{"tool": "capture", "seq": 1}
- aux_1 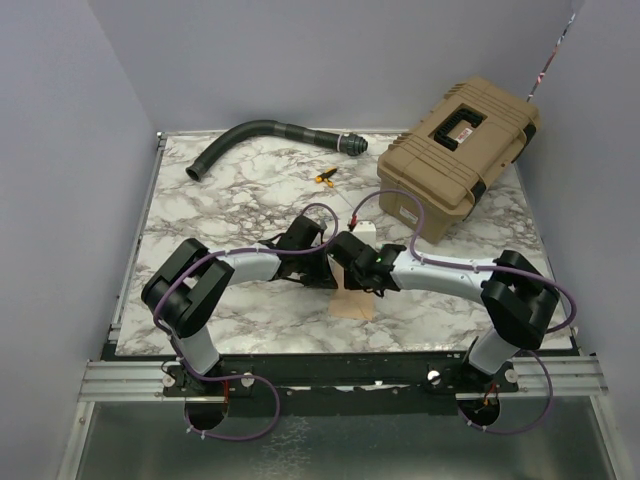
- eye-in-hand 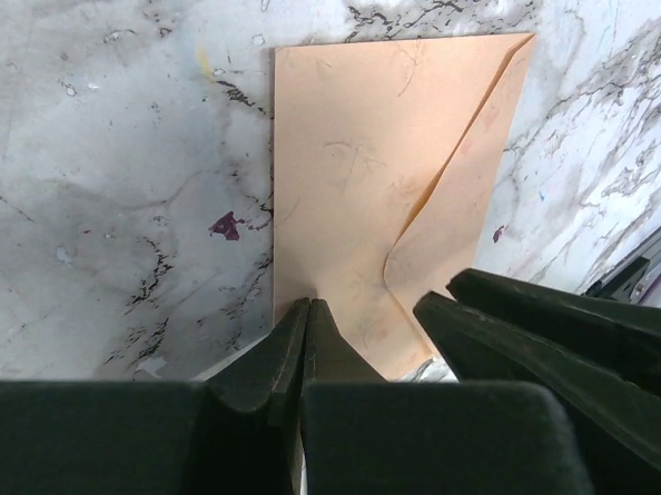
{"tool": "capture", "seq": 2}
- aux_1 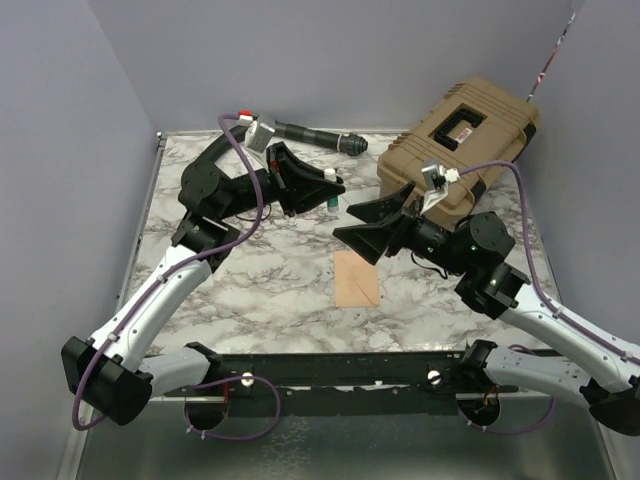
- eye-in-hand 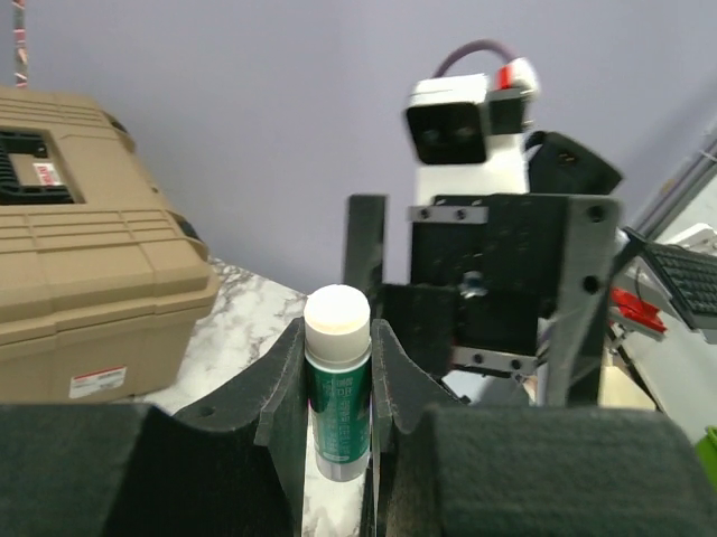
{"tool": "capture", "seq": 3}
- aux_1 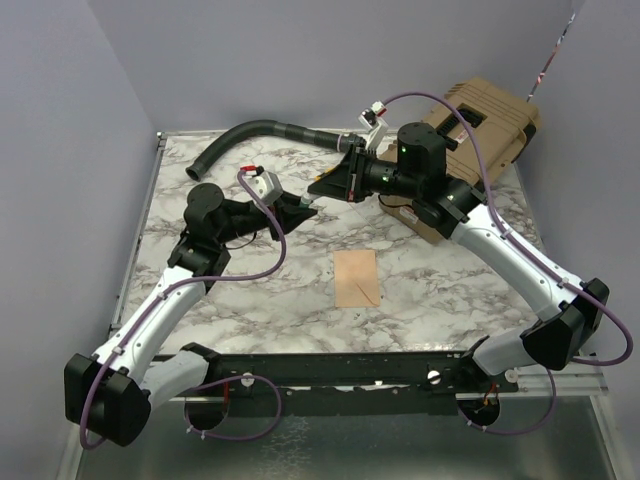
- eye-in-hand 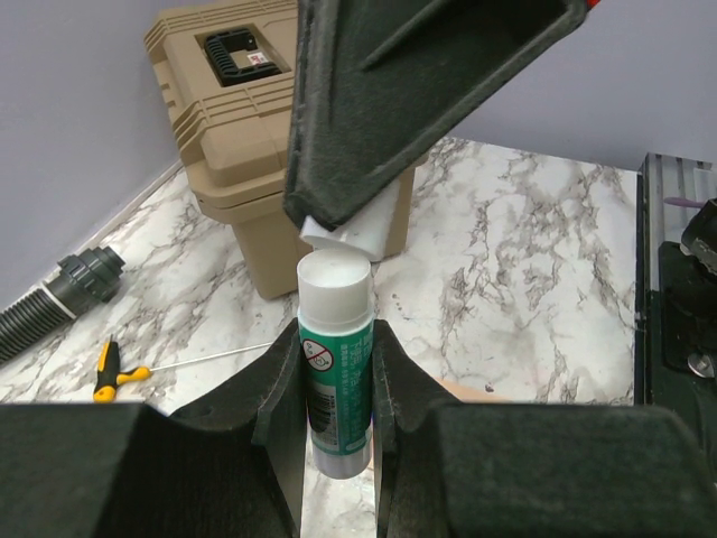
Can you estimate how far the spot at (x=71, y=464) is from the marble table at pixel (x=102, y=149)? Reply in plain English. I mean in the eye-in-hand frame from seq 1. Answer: The vector from the marble table at pixel (x=102, y=149) to the spot at (x=71, y=464) has a length of 0.076 m.
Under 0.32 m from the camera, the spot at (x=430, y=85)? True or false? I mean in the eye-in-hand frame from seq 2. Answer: true
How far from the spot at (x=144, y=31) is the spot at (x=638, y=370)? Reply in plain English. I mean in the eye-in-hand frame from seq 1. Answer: The spot at (x=638, y=370) and the spot at (x=144, y=31) are 0.145 m apart.
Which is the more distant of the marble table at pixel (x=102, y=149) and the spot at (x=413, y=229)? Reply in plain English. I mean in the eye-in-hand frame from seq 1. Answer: Between the marble table at pixel (x=102, y=149) and the spot at (x=413, y=229), the more distant from the lens is the spot at (x=413, y=229).
